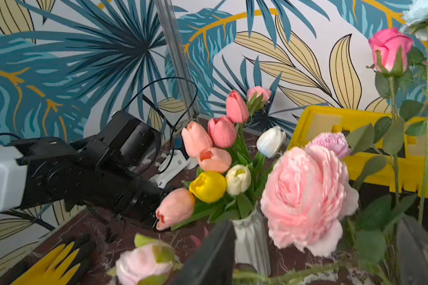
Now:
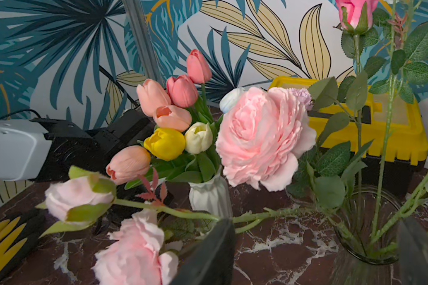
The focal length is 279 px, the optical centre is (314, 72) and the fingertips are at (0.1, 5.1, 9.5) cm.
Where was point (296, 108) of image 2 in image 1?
[339, 171]
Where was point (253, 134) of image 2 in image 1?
[298, 198]
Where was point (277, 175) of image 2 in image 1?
[322, 241]
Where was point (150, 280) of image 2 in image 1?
out of view
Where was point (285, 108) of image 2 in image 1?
[328, 171]
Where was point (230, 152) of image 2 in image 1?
[276, 214]
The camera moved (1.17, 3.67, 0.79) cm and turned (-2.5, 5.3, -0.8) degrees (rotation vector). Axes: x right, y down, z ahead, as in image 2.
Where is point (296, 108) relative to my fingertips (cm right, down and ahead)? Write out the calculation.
Same point in image 1: (339, 171)
Lens distortion: small, but non-square pixels can throw off triangulation
Depth ≈ 21.7 cm
Right of the camera ≈ -1.4 cm
Down from the camera ≈ 2.6 cm
From the fingertips = (right, down, depth) - fingertips = (-1.4, 2.6, 21.7) - (0.1, 5.1, 9.5) = (-1.5, -2.5, 12.2) cm
Between the fingers? no
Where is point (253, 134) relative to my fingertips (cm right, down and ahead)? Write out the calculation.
Same point in image 1: (298, 198)
Lens distortion: small, but non-square pixels can throw off triangulation
Depth ≈ 19.6 cm
Right of the camera ≈ -4.3 cm
Down from the camera ≈ 4.0 cm
From the fingertips = (right, down, depth) - fingertips = (-4.3, 4.0, 19.6) - (0.1, 5.1, 9.5) = (-4.4, -1.1, 10.1) cm
Between the fingers? no
